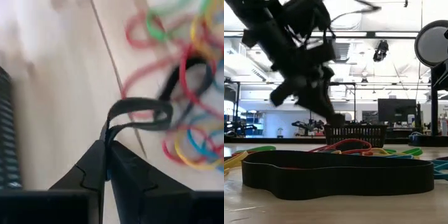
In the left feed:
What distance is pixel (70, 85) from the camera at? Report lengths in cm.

About 18.4 cm from the camera.

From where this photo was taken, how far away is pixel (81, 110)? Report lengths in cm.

I'd say 17.5 cm.

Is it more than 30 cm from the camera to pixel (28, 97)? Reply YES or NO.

NO

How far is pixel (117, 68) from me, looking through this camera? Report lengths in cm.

The depth is 17.4 cm.

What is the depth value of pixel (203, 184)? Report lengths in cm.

Pixel (203, 184) sits about 14.0 cm away.

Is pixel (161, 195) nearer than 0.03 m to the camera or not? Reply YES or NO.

NO

